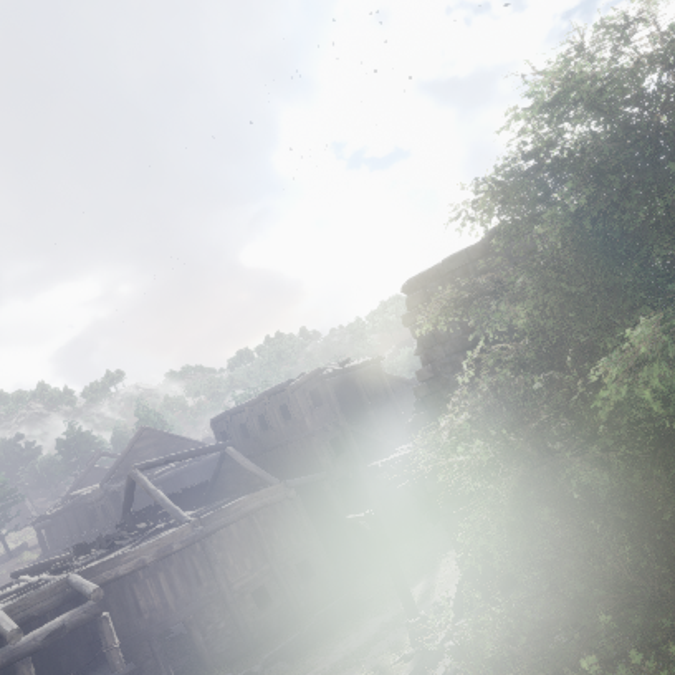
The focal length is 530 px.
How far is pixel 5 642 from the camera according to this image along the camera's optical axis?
17.1 m

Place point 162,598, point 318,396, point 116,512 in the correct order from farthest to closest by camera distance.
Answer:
point 116,512 > point 318,396 > point 162,598

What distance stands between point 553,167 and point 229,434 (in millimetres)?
28857

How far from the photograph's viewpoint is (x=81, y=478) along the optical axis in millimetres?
45572

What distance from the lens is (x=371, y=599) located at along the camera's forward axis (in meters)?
21.4

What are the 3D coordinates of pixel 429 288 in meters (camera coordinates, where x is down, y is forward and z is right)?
(-1.28, 14.77, 2.62)

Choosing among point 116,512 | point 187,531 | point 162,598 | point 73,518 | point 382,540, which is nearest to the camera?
point 382,540

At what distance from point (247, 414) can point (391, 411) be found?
9478 millimetres

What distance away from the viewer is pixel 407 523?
31.4 meters

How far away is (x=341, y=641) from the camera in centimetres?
1824

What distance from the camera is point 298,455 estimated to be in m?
28.3

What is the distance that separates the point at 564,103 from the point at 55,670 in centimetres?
2157

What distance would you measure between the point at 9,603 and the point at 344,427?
16.2 metres

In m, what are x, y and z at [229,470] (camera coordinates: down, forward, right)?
(7.34, 28.69, -5.72)

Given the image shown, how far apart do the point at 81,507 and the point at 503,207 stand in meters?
42.4

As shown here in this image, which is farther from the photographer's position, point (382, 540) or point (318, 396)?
point (318, 396)

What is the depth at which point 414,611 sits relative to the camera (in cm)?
1533

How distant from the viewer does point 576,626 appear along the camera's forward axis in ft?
15.5

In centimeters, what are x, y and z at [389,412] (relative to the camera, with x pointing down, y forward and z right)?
(514, 3459, 359)

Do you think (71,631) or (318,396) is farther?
(318,396)

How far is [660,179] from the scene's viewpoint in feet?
16.2

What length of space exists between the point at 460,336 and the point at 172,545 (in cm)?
1460

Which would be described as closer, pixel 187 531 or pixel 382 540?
pixel 382 540
